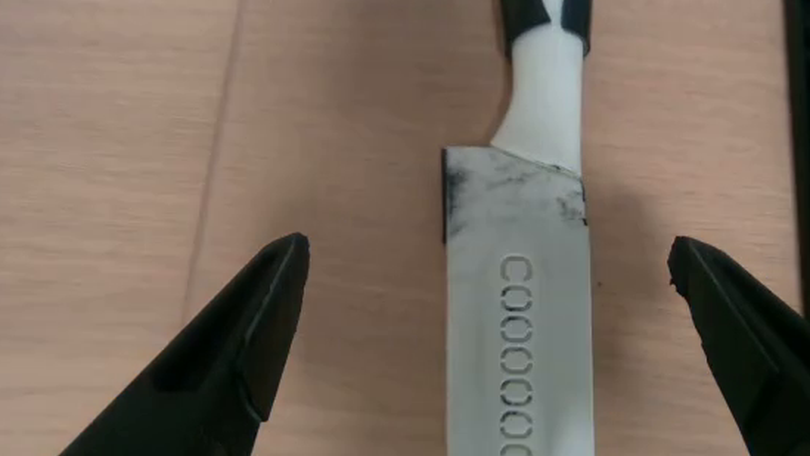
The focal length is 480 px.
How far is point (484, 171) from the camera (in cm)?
14.4
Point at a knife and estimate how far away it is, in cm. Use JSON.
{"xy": [520, 351], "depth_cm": 13.4}
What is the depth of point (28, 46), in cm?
16.4
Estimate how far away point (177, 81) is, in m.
0.16
